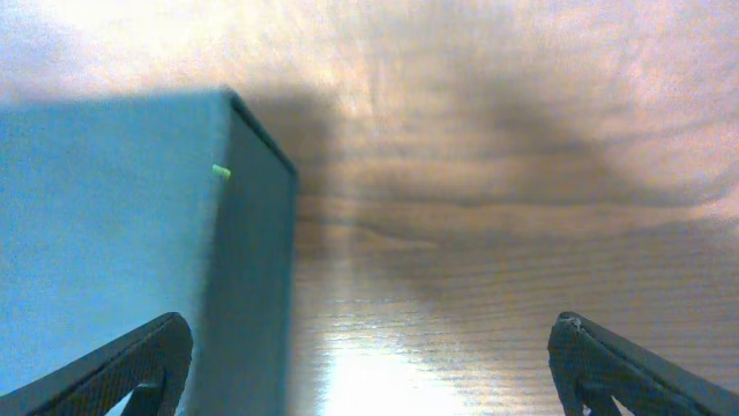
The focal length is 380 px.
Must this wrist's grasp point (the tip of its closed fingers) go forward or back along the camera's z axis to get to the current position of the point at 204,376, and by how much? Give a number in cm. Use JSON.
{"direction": "forward", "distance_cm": 1.8}

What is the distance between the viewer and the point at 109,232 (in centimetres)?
12.1

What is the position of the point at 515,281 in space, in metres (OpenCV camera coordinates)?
(0.072, 0.036, 0.180)

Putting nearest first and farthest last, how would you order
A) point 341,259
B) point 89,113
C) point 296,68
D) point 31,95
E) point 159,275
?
point 159,275 → point 89,113 → point 341,259 → point 296,68 → point 31,95

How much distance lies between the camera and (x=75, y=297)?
0.118 meters

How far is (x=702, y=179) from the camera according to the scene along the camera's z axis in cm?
18.1

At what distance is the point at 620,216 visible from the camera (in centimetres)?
18.2

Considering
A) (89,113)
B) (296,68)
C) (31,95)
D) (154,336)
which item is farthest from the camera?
(31,95)

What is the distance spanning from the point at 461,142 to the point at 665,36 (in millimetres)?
129

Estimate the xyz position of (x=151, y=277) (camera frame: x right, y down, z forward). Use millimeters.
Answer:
(-66, 22, 115)

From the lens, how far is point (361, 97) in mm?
220

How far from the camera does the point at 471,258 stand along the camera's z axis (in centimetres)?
18.5

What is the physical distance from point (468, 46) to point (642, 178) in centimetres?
11.7

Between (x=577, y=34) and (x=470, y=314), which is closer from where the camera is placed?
(x=470, y=314)

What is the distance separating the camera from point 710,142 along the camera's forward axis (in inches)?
7.31

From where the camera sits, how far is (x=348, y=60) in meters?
0.228

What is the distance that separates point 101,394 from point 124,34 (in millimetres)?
274

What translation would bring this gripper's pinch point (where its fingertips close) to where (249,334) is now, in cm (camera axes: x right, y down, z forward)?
(-4.5, 1.5, 5.0)

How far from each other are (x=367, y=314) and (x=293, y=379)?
47 millimetres

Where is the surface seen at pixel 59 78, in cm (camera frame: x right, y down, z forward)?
(-21.1, -8.8, 25.5)

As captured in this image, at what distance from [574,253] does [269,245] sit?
0.472 ft

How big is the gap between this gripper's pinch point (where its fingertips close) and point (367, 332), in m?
0.091

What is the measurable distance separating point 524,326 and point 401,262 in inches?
2.53

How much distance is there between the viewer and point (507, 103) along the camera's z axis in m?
0.206

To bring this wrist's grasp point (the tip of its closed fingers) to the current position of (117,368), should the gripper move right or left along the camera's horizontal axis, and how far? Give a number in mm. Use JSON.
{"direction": "left", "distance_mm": 48}

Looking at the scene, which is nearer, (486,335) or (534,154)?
(486,335)
